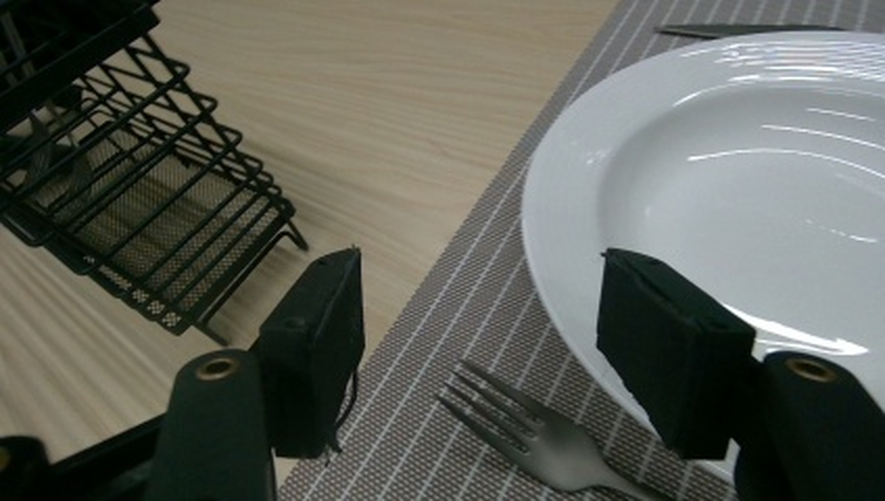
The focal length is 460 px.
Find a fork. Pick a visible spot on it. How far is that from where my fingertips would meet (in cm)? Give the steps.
Where the fingertips would meet: pixel (477, 276), depth ≈ 11.2 cm
Fork: pixel (552, 447), depth ≈ 15.8 cm
Forward = object depth − fingertip depth = 15.8 − 11.2 = 4.6 cm
Right of the fingertips ≈ 3.0 cm
Down from the fingertips ≈ 6.2 cm
Distance = √(forward² + right² + down²) = √(4.6² + 3.0² + 6.2²) = 8.3 cm
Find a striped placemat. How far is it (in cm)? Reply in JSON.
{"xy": [474, 318], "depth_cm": 20.2}
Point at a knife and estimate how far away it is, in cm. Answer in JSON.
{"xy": [702, 30], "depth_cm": 28.2}
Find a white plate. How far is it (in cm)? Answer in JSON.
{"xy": [708, 168], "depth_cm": 21.4}
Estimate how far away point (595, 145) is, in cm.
20.5
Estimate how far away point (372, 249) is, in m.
0.239
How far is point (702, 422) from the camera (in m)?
0.071
